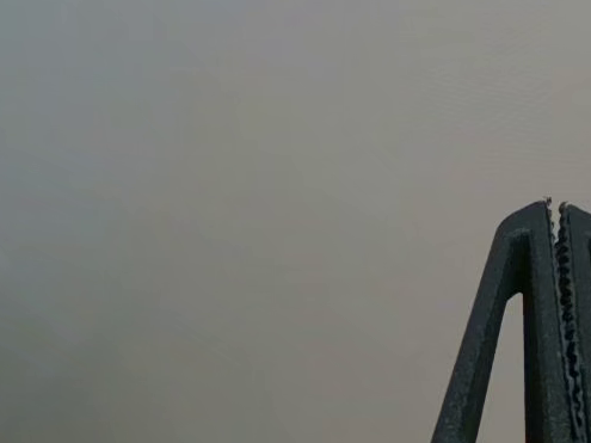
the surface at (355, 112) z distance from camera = 49.9 cm
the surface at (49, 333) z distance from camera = 68.3 cm
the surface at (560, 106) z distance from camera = 46.0 cm
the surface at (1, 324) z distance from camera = 69.0 cm
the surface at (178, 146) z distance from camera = 54.7 cm
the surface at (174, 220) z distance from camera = 58.4 cm
